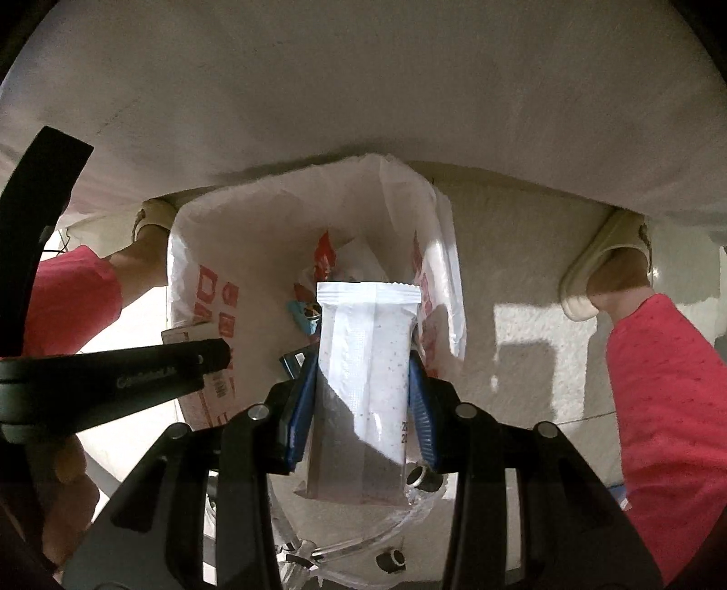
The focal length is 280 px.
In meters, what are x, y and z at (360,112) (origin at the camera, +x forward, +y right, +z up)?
(0.116, -0.002, 0.087)

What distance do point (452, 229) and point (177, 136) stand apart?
18.0cm

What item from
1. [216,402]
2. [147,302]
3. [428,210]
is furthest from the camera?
[147,302]

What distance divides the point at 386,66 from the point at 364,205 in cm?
14.9

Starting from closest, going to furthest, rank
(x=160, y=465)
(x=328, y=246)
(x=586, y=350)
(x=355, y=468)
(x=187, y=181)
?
(x=160, y=465), (x=355, y=468), (x=187, y=181), (x=328, y=246), (x=586, y=350)

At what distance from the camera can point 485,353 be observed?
37.5 centimetres

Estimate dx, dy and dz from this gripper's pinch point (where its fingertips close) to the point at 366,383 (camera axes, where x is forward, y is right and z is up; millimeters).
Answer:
(-22, 0, 0)

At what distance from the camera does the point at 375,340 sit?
11.6 cm

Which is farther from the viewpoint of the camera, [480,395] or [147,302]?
[147,302]

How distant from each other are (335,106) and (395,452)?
0.152 m

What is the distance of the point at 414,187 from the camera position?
175mm

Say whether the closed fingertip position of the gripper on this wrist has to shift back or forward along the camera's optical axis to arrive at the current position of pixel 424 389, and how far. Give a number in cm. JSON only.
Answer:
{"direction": "back", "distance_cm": 3.9}

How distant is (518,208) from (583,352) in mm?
260

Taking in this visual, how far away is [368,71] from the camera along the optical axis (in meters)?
0.081

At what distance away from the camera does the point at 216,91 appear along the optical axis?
8.3 centimetres

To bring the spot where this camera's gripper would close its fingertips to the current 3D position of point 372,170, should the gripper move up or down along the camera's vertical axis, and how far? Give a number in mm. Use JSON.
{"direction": "up", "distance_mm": 119}

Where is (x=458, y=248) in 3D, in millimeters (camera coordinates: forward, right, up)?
(373, 131, 60)

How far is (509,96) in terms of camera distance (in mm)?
82

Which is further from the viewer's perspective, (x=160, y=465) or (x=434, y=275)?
(x=434, y=275)

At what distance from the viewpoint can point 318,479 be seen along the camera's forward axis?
90 mm

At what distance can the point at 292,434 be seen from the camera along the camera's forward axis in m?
0.070

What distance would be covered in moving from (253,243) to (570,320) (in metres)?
0.458

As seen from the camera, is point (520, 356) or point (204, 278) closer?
point (204, 278)

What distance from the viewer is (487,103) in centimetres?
9.2

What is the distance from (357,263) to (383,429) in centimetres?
27.5

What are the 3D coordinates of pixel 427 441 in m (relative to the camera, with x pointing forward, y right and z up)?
(0.071, 0.018, -0.043)

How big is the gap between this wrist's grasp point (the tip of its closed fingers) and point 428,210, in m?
0.108
